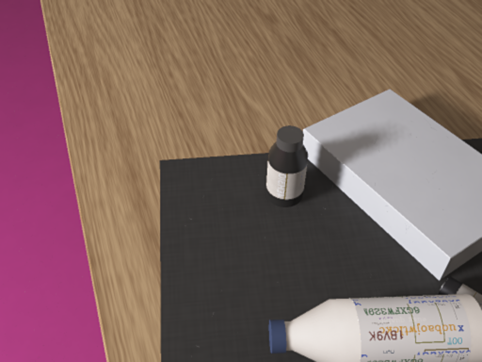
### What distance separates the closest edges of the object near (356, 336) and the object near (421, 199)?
About 4 centimeters.

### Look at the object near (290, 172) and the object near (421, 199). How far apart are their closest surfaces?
About 4 centimeters.

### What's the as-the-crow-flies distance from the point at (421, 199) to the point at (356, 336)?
About 20 centimeters.

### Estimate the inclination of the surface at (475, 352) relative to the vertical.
About 23 deg.

